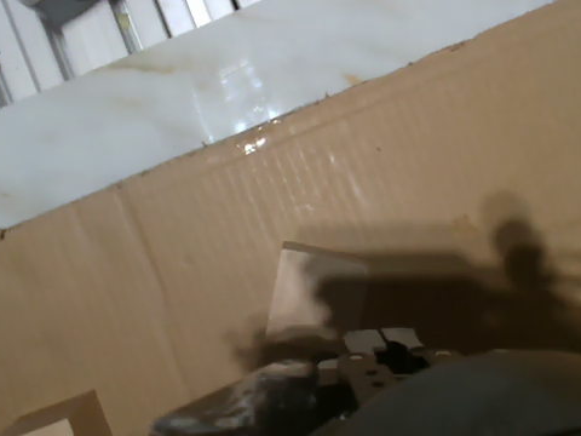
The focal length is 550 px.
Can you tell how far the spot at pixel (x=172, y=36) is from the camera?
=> 35.1 cm
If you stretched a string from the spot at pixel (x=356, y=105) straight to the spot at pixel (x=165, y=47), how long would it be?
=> 12.7 cm
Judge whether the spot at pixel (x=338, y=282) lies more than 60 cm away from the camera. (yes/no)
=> no
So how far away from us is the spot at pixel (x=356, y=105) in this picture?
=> 34.3 cm
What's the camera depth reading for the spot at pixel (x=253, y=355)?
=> 34.6 cm
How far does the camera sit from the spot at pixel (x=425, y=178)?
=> 34.2 cm
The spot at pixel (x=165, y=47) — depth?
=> 34.9 cm
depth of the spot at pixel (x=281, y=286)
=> 34.5 cm
